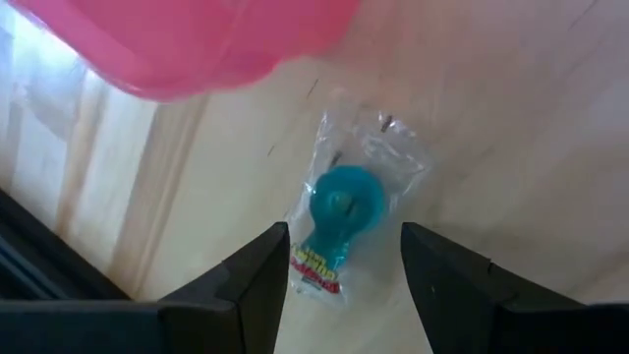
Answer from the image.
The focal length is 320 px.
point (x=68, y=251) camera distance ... 19 centimetres
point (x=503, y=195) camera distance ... 10 centimetres
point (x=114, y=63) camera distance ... 5 centimetres
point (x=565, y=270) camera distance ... 10 centimetres
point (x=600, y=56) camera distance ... 8 centimetres
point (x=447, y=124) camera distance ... 10 centimetres
